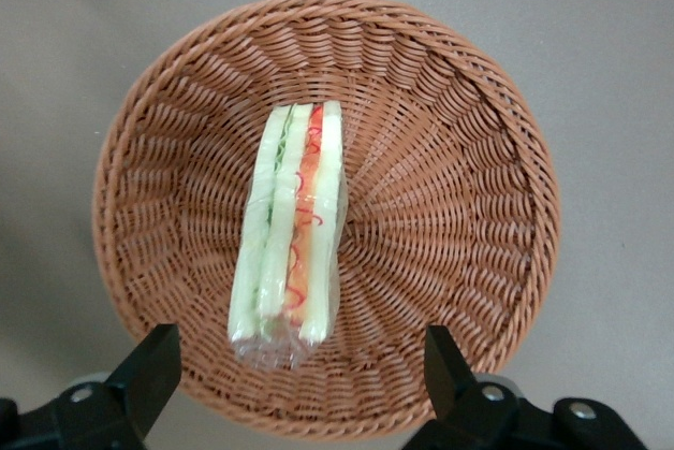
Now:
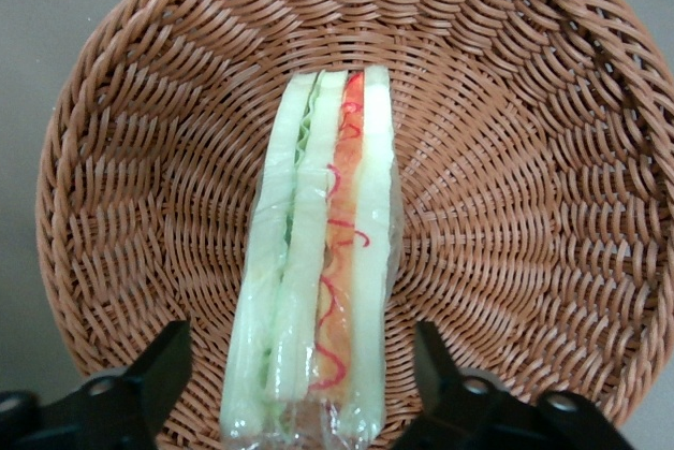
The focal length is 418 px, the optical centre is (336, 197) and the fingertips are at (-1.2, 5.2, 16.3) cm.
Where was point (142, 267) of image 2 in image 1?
[165, 250]
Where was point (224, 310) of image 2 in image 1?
[227, 282]
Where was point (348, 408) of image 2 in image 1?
[306, 322]
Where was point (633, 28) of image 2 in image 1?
[501, 78]
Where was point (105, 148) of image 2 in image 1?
[140, 162]
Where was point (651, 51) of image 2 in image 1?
[514, 92]
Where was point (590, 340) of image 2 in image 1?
[495, 295]
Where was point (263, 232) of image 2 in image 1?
[253, 217]
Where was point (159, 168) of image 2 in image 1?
[177, 175]
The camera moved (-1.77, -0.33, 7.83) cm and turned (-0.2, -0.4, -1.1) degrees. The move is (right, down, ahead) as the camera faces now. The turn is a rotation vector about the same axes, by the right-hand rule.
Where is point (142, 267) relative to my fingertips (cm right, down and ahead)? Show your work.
Same point in image 1: (165, 250)
Lens distortion: small
With the camera's turn undone = (165, 250) rotated by (0.2, 0.4, 1.1) degrees = (168, 245)
Disparity in x = 168 − 142 = 26 px
Pixels from centre = 168 − 336 = -168 px
Depth = (focal length × move right − pixels from centre × move ahead) / disparity = (418 × (-1.77) − (-168) × 7.83) / 26 = (-739.86 − (-1315.44)) / 26 = 575.58 / 26 = 22.1 cm
Right of the camera ≈ -10.4 cm
Down from the camera ≈ 3.8 cm
From the fingertips = (right, down, depth) − fingertips = (-10.4, 3.8, 22.1) − (-1.2, 5.2, 16.3) = (-9.2, -1.4, 5.8) cm
Would the fingertips close on that exact spot? no
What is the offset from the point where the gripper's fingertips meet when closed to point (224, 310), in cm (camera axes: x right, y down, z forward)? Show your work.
Same point in image 1: (227, 282)
Lens distortion: small
With the camera's turn undone = (227, 282) rotated by (0.2, 0.4, 1.1) degrees = (229, 278)
Disparity in y = 278 − 310 = -32 px
Pixels from centre = 278 − 197 = 81 px
Depth = (focal length × move down − pixels from centre × move ahead) / disparity = (418 × (-0.33) − 81 × 7.83) / (-32) = (-137.94 − 634.23) / (-32) = -772.17 / (-32) = 24.1 cm
Right of the camera = (x − centre x) × depth / focal length = (224 − 336) × 24.1 / 418 = -6.5 cm
Down from the camera = (y − centre y) × depth / focal length = (310 − 197) × 24.1 / 418 = 6.5 cm
From the fingertips = (right, down, depth) − fingertips = (-6.5, 6.5, 24.1) − (-1.2, 5.2, 16.3) = (-5.3, 1.3, 7.8) cm
Would the fingertips close on that exact spot? no
